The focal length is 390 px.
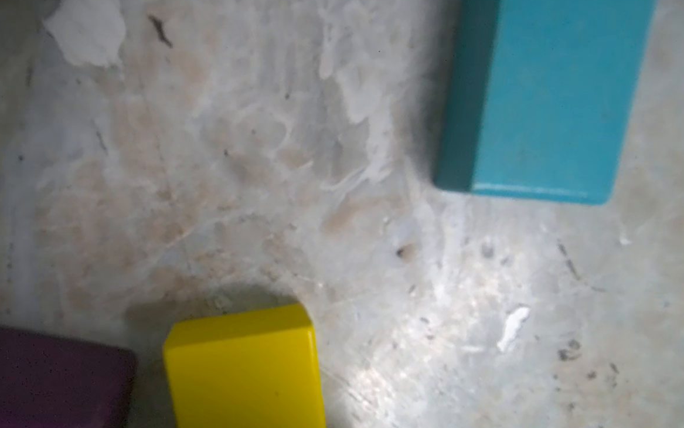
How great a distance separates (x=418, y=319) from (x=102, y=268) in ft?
0.241

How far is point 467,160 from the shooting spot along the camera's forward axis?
0.082 meters

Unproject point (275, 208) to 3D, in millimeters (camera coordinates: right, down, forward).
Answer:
(-15, -1, 86)

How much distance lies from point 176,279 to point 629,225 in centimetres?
10.7

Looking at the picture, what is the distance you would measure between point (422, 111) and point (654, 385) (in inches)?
3.65

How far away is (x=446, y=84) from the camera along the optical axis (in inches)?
3.65

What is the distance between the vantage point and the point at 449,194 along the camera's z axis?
0.314 ft

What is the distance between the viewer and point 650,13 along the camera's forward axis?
0.085 m

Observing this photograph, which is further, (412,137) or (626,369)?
(626,369)

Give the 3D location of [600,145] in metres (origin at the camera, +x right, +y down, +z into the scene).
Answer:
(0.047, -0.011, 0.086)

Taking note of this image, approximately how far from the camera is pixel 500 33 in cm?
7.8

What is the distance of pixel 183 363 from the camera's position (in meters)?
0.069

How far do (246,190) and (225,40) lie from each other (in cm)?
2.8

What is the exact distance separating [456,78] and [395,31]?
0.015 m

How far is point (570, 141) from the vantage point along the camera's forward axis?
0.084 metres

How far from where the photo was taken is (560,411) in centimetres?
11.0

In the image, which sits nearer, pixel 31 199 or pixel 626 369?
pixel 31 199

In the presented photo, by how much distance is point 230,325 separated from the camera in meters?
0.075

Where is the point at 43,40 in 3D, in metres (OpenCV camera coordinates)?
(-0.058, -0.032, 0.072)
